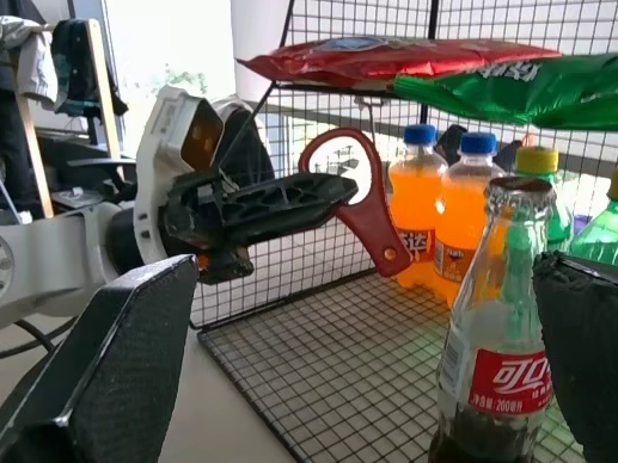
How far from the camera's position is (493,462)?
0.754 ft

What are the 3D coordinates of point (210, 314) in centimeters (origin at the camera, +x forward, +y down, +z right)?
(43.3, 7.6, -9.0)

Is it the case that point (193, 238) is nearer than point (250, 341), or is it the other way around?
point (193, 238)

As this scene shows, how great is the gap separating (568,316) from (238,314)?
1.194 feet

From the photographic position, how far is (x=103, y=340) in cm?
6.4

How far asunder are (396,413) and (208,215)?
182 millimetres

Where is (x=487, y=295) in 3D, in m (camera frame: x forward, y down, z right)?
(0.217, 0.030, 0.083)

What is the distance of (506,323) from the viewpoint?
0.211m

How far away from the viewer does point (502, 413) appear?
219 millimetres

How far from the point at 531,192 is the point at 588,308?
130 mm

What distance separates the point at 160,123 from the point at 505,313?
8.00 inches

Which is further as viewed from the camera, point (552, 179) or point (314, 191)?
point (552, 179)

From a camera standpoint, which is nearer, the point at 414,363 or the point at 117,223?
the point at 117,223

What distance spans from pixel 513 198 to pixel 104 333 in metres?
0.178

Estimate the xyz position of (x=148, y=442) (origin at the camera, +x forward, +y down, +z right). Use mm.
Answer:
(74, 33, -25)

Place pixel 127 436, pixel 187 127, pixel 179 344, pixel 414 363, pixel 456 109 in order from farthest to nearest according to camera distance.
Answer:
1. pixel 414 363
2. pixel 187 127
3. pixel 456 109
4. pixel 179 344
5. pixel 127 436

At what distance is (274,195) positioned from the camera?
25.2 cm

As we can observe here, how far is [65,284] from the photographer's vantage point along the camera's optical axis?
0.255 m

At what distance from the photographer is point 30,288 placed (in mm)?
251

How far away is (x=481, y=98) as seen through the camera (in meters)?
0.197

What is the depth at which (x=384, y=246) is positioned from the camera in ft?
1.038

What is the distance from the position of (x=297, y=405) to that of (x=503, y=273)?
0.583 feet

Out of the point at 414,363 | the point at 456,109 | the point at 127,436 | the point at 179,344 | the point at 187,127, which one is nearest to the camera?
the point at 127,436
